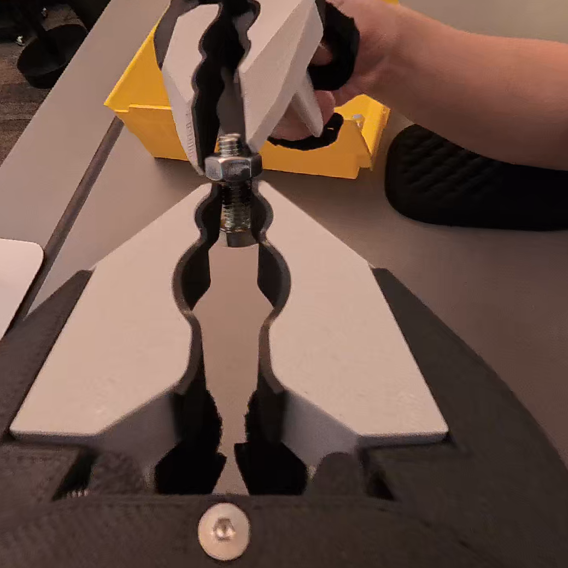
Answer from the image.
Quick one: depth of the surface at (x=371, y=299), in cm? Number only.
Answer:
9.1
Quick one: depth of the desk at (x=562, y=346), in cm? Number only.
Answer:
38.1
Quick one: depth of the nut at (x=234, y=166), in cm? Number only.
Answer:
13.4
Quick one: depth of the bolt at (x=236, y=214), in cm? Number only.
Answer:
14.2
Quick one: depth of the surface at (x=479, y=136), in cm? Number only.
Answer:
34.7
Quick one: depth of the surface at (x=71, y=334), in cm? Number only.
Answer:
7.8
